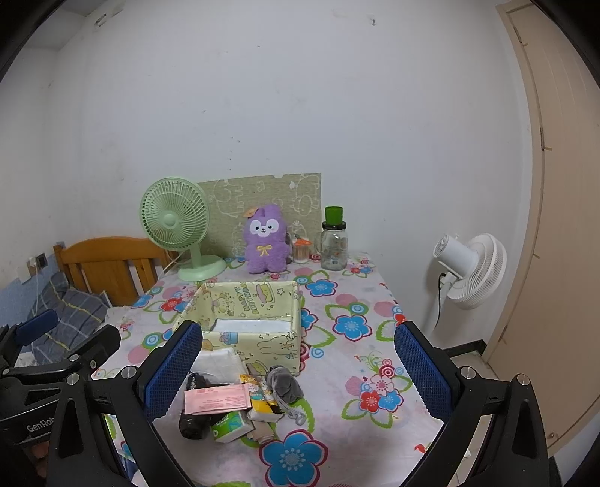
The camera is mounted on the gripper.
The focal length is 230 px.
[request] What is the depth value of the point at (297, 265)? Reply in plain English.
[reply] I'd estimate 74.8 cm.
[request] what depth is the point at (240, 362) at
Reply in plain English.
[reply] Roughly 30.5 cm from the viewpoint.
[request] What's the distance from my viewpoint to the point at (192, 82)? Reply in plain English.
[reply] It's roughly 58.7 cm from the lens.
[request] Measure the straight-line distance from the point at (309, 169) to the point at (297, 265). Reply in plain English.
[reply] About 31.8 cm, straight-line.
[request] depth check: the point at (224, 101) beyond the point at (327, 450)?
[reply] Yep.
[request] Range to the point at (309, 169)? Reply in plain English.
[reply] The point at (309, 169) sits about 72.8 cm away.
